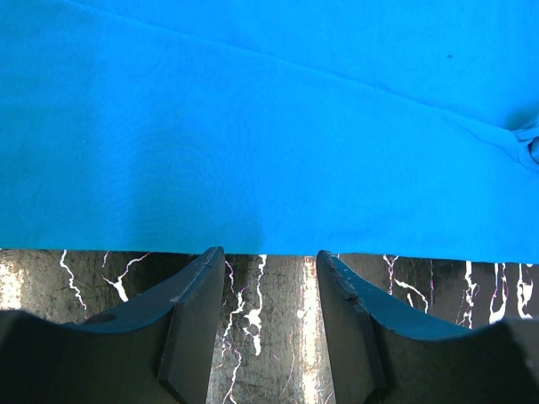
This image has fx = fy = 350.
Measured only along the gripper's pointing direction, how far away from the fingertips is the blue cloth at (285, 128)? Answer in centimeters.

9.8

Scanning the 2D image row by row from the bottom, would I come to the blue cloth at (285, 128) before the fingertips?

no

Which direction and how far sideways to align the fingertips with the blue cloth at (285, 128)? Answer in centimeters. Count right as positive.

0.7

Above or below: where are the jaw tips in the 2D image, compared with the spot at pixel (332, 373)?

above

